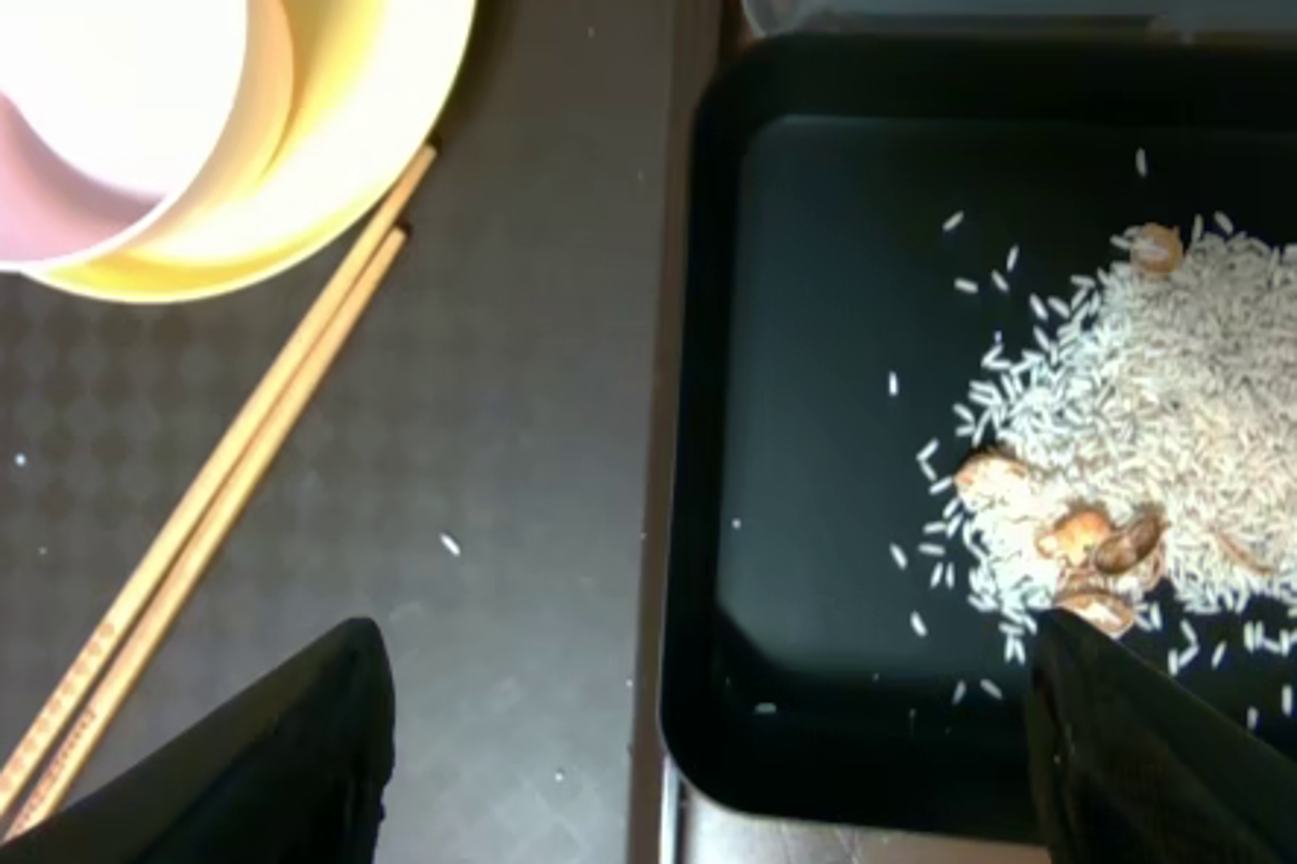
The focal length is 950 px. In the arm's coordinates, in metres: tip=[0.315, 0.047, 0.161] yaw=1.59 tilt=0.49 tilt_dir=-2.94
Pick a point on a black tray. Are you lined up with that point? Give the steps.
Black tray: pixel (865, 136)
Going straight down, the gripper lands at: (752, 507)
Offset right in the image: about 0.031 m
Offset up in the image: about 0.102 m
Image right, in the arm's axes = (cos(yaw), sin(yaw)) = (cos(1.59), sin(1.59)) = (-0.019, 1.000)
Image up, in the arm's axes = (-sin(yaw), cos(yaw)) = (-1.000, -0.019)
Move = offset right * image right + offset up * image up = 0.031 * (-0.019, 1.000) + 0.102 * (-1.000, -0.019) = (-0.103, 0.029) m
Goal = tip + move = (0.315, 0.047) + (-0.103, 0.029) = (0.212, 0.076) m
Length of the move = sqrt((-0.103)^2 + 0.029^2) = 0.107 m
Lined up (within 0.02 m)? 0.107 >= 0.02, so no
